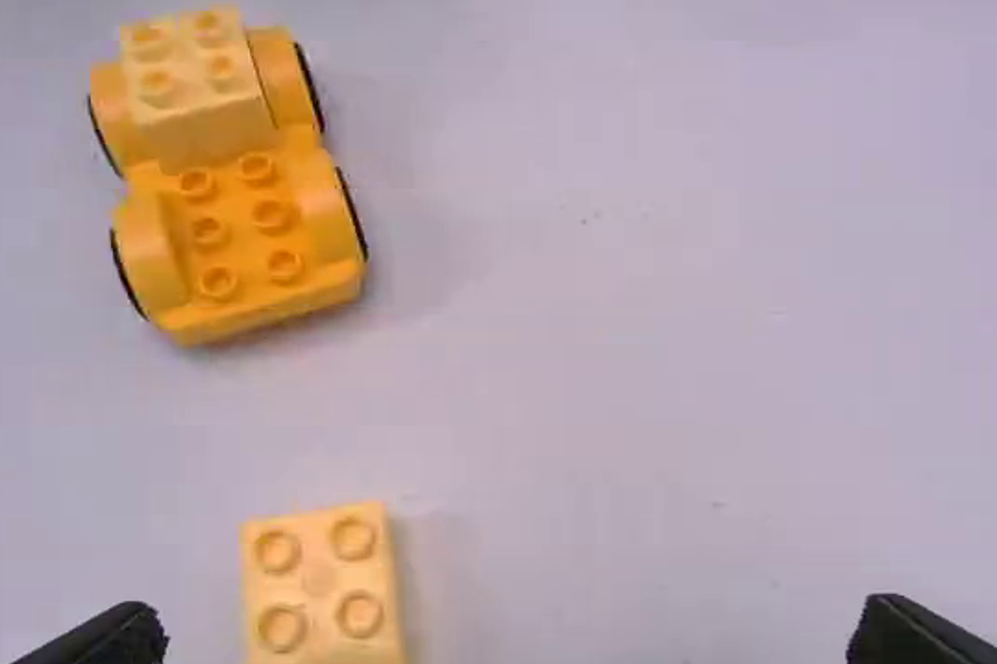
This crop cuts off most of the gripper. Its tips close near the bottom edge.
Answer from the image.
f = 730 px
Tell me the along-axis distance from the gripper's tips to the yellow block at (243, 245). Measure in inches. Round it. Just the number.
4
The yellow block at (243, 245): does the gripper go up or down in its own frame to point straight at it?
up
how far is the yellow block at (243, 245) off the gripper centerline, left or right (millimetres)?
left: 70
